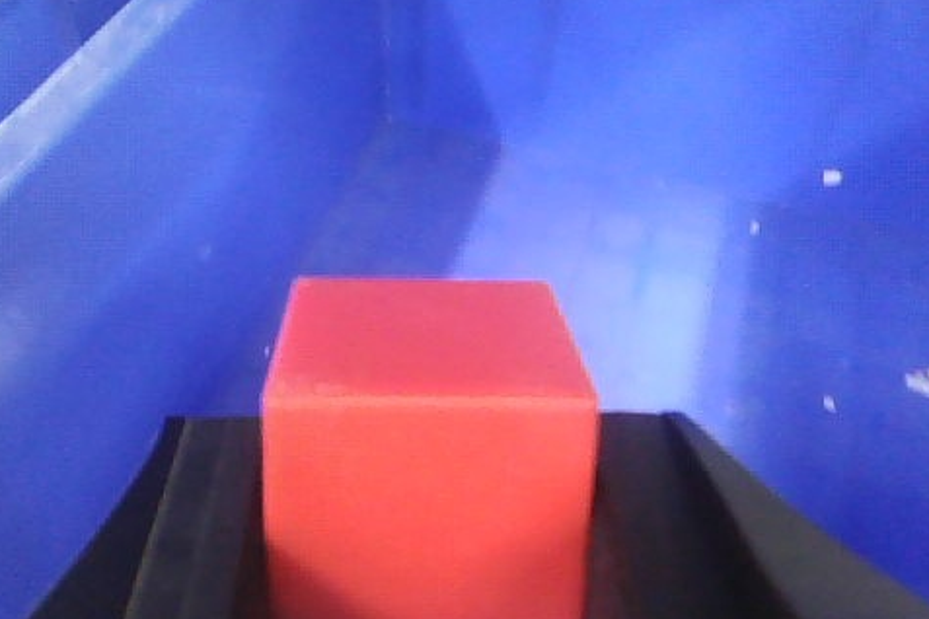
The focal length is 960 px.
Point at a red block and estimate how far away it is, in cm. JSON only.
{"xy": [429, 407], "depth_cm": 9.8}
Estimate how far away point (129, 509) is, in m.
0.096
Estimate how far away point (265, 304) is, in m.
0.427
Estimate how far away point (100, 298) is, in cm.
29.8
